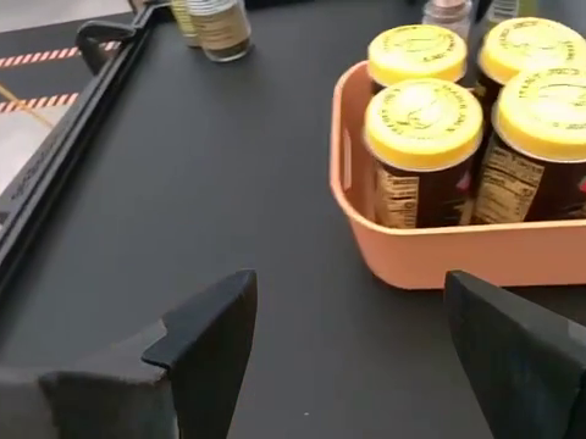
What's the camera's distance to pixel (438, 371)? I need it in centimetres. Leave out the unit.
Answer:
20.7
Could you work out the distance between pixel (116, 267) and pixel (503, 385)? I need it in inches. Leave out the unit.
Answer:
10.9
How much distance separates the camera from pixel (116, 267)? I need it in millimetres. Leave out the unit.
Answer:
296
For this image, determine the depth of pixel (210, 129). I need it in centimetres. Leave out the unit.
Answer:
37.8
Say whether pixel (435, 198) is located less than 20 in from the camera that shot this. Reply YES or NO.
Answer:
YES
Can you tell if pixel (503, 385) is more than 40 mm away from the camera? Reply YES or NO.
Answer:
YES
